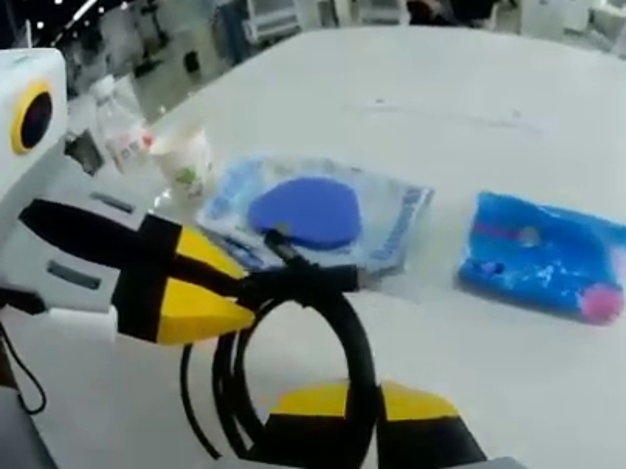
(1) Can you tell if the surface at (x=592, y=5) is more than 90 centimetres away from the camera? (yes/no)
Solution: Yes
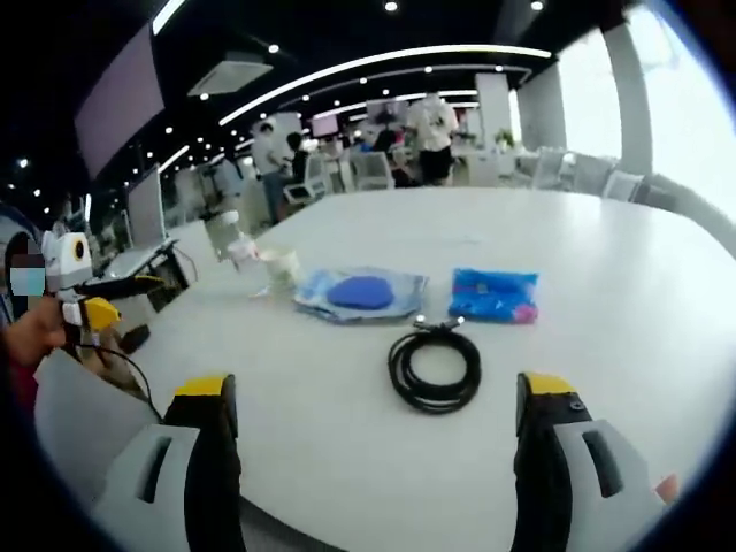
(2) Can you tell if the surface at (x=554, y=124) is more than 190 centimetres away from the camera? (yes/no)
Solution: Yes
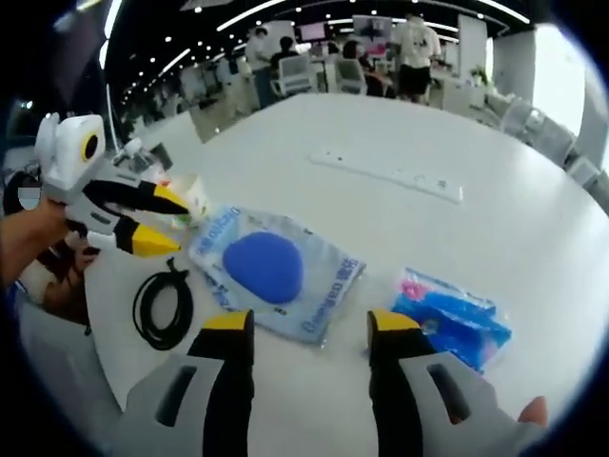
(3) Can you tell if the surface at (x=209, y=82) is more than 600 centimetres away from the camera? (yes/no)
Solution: No
